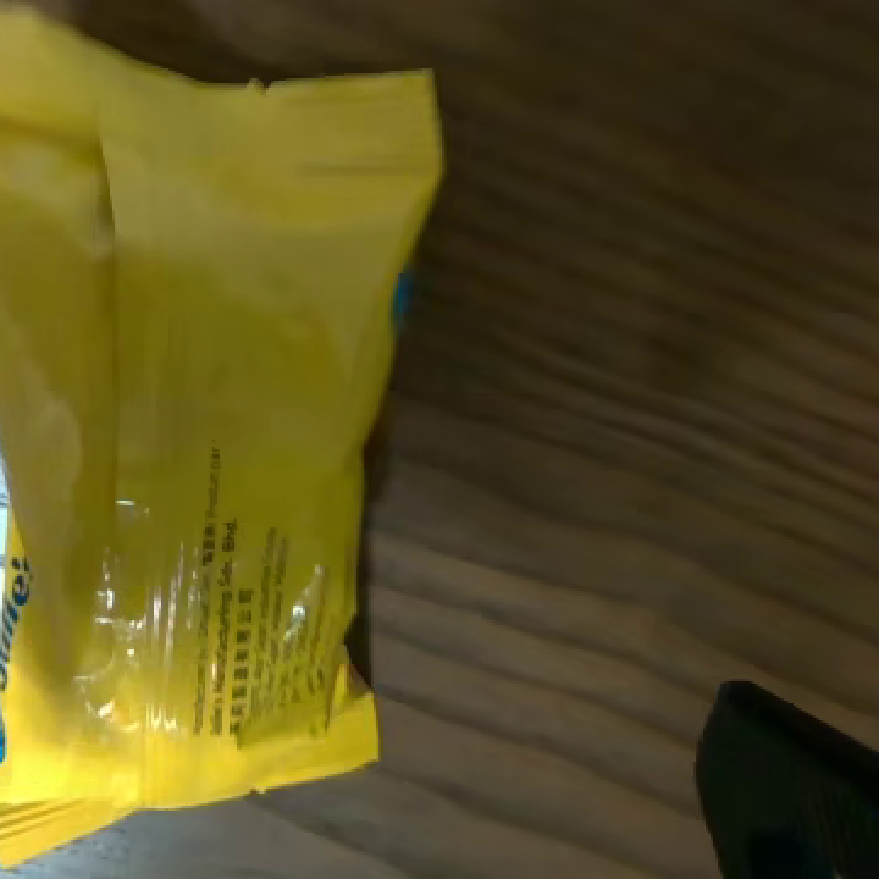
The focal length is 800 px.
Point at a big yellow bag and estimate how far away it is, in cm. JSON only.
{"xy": [186, 216], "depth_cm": 8.7}
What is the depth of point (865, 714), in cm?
15.1
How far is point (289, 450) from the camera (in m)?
0.096
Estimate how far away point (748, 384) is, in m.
0.131
